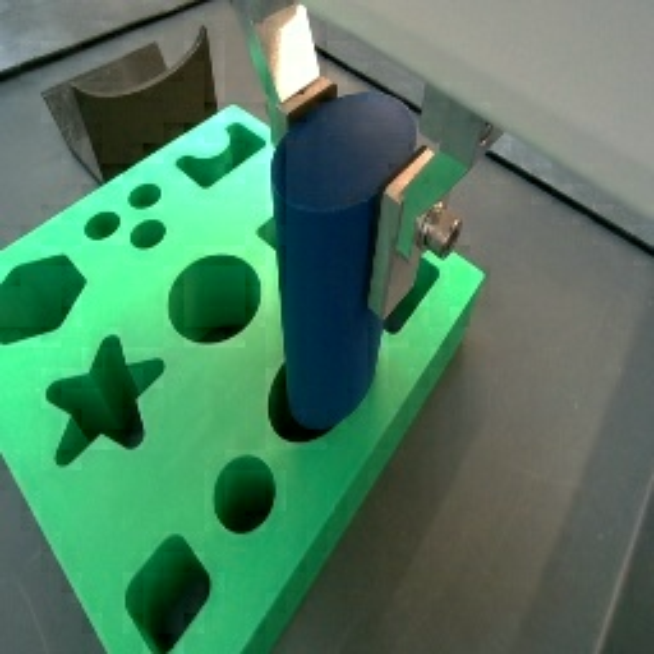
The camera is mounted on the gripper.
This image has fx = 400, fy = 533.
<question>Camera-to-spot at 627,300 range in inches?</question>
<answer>around 11.9 inches</answer>
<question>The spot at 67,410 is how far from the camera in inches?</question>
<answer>around 8.2 inches</answer>
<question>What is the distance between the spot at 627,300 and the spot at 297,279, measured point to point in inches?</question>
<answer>around 11.5 inches</answer>
